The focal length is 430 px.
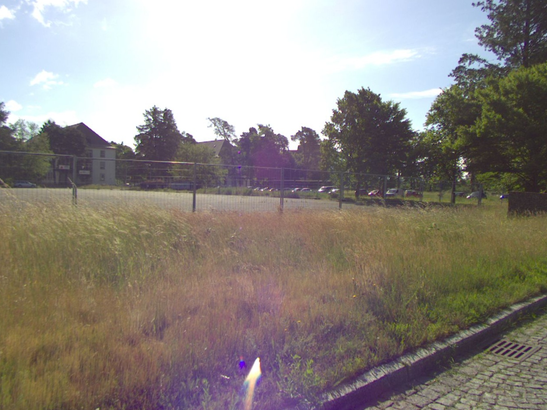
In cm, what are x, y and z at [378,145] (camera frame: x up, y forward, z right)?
(559, 4247, 1013)

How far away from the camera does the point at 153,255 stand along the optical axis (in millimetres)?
5736

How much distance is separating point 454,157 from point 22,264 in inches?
1611

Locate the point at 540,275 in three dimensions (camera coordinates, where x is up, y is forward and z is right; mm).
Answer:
(-1083, 7310, 4276)

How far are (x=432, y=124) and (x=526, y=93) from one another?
9455mm

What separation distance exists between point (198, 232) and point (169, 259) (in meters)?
1.38

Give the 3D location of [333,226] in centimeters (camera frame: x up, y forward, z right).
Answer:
(-45, 940, 128)

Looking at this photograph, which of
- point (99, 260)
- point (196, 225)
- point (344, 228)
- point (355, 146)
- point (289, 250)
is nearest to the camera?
point (99, 260)

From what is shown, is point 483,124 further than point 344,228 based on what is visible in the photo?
Yes

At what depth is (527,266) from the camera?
7.67 meters

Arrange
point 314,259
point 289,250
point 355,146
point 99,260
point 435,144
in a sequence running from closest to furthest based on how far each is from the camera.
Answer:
point 99,260 → point 314,259 → point 289,250 → point 435,144 → point 355,146

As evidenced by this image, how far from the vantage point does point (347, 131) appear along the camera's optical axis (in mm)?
43967

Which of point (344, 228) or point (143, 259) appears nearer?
point (143, 259)

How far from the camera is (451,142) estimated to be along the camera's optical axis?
3557cm

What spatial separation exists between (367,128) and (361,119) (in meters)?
1.42

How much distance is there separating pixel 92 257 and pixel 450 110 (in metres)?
39.4

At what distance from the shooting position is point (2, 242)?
5.37m

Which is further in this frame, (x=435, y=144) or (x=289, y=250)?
(x=435, y=144)

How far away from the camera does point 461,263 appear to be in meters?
6.79

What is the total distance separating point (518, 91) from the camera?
31.8 meters

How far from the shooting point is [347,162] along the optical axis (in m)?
44.4

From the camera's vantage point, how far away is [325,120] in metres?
46.7

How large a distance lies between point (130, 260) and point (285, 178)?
976 cm
